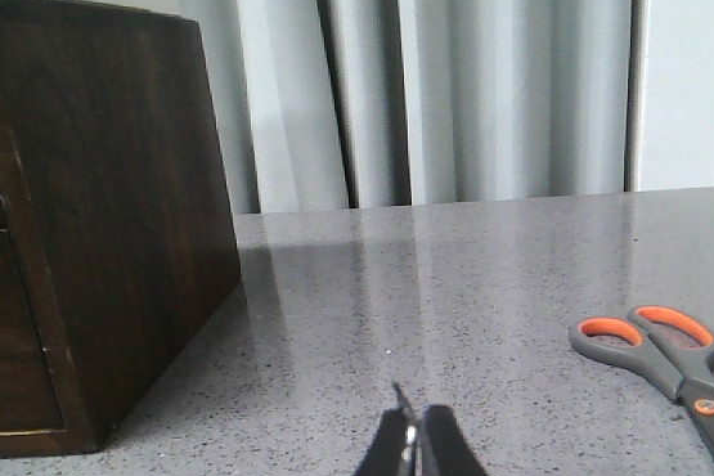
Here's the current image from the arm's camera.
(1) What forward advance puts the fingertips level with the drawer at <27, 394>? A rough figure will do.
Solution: Roughly 16 cm ahead of the tips.
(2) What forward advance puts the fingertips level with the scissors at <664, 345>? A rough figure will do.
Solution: Roughly 22 cm ahead of the tips.
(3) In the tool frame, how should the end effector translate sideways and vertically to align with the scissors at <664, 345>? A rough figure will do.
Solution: To line the gripper up with the scissors at <664, 345> in its own frame, it should move 14 cm to the right and 9 cm down.
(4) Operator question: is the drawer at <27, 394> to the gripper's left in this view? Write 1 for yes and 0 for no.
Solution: 1
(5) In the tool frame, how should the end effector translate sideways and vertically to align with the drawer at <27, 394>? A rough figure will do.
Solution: Aligning the claw with the drawer at <27, 394> in the end effector's frame takes 18 cm to the left and 8 cm down.
